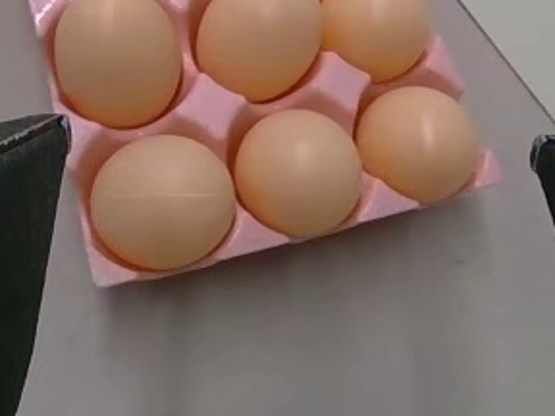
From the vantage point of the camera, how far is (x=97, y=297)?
0.758 feet

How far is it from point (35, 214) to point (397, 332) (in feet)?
0.575

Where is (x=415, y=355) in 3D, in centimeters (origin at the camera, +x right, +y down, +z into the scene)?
(4.2, 4.5, 24.5)

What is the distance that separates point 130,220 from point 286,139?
0.050 metres

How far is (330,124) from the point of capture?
226mm

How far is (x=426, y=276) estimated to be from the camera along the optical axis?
258mm

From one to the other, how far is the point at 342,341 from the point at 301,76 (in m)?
0.084

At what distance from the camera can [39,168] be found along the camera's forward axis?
90 millimetres

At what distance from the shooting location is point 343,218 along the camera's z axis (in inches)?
8.82

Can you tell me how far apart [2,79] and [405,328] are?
0.157 meters

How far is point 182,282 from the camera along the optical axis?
23.9 cm

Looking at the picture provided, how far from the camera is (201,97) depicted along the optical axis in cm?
22.8

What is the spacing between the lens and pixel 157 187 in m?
0.206

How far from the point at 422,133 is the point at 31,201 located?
0.167 metres

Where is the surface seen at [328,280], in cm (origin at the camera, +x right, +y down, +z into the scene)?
(1.6, 2.2, 25.0)

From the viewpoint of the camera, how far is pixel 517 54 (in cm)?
31.2

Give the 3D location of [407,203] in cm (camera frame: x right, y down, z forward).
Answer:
(3.9, -0.2, 23.5)
